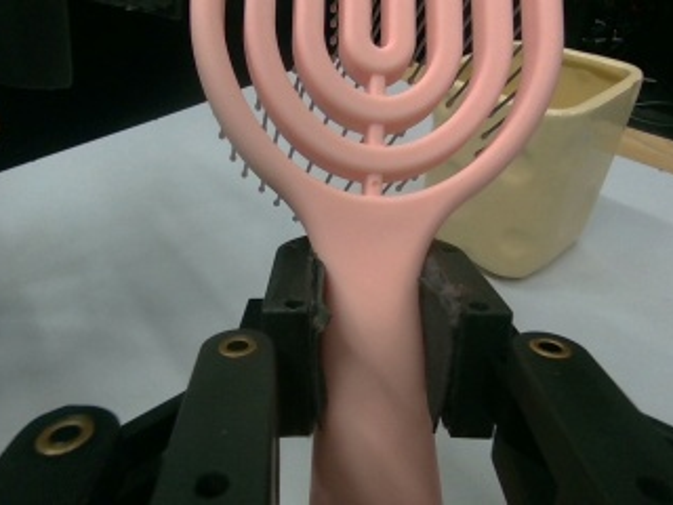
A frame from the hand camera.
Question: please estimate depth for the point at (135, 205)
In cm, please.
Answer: 36.6

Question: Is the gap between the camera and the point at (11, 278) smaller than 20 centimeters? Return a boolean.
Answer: False

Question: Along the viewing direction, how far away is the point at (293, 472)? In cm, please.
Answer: 20.1

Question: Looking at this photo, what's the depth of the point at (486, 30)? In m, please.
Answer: 0.093

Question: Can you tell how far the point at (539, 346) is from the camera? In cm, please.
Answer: 7.2

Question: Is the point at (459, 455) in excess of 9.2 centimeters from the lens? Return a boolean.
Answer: True

